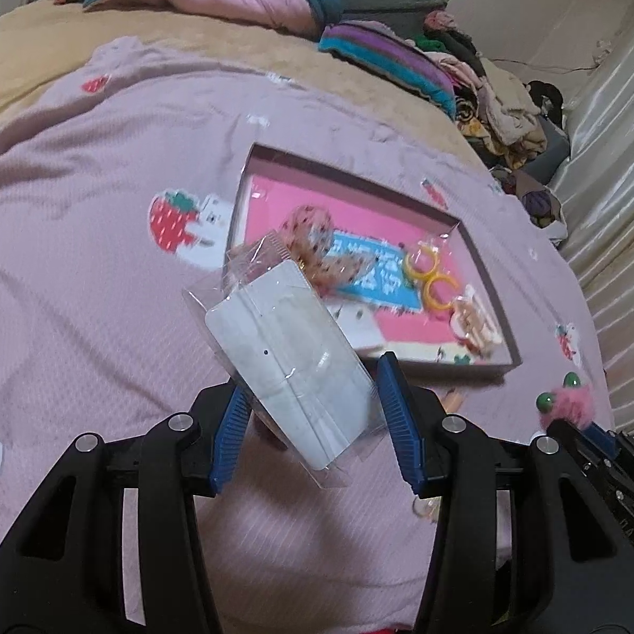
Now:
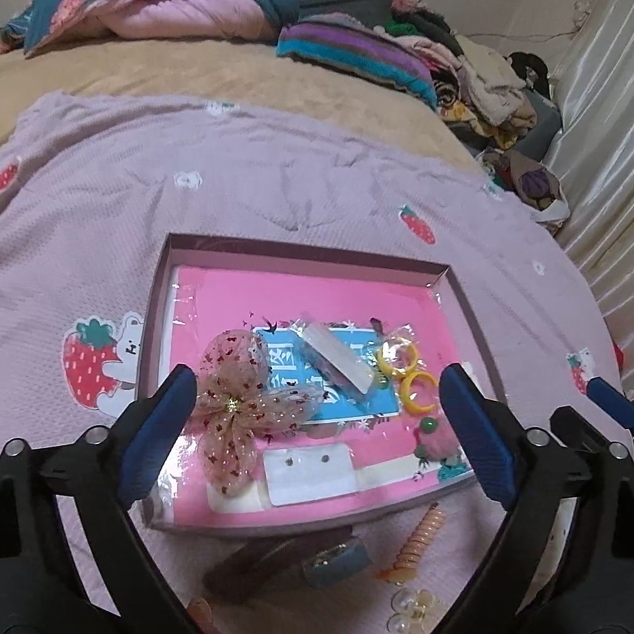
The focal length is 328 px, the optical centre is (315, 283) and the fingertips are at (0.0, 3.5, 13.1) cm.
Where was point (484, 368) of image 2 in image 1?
[488, 299]
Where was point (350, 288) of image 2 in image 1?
[384, 219]
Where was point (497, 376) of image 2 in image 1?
[500, 307]
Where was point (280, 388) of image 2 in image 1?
[341, 254]
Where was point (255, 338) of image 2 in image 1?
[326, 213]
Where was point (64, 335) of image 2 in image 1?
[153, 197]
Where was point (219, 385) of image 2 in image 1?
[292, 247]
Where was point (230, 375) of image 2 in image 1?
[302, 239]
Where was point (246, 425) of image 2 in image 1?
[312, 278]
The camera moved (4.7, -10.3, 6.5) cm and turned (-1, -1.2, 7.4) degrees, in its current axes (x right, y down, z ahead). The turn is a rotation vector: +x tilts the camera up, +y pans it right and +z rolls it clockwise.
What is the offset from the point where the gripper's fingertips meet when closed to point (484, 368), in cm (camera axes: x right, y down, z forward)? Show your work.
Match in image 1: (488, 299)
Lens distortion: too large to triangulate
Depth: about 29.1 cm
Right of the camera: about 17.0 cm
Down from the camera: about 8.6 cm
From the fingertips = (right, down, depth) - fingertips = (17.0, 8.6, 29.1) - (0.0, 3.5, 13.1) = (17.0, 5.1, 16.0) cm
Between the fingers? no
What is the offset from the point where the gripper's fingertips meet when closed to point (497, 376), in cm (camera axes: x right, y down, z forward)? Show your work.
Match in image 1: (500, 307)
Lens distortion: too large to triangulate
Depth: about 27.6 cm
Right of the camera: about 17.8 cm
Down from the camera: about 9.2 cm
From the fingertips = (right, down, depth) - fingertips = (17.8, 9.2, 27.6) - (0.0, 3.5, 13.1) = (17.8, 5.7, 14.5) cm
Between the fingers? no
